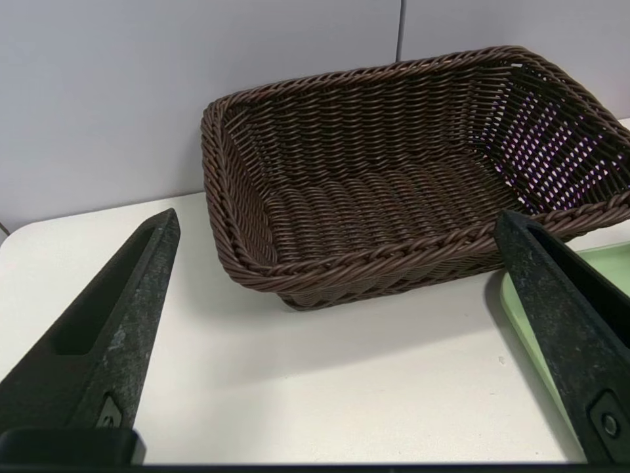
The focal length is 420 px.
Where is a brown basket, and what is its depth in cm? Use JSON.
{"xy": [371, 161], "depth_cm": 41.6}
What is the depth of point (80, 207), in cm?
42.7
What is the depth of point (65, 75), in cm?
32.9
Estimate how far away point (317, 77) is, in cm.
36.2
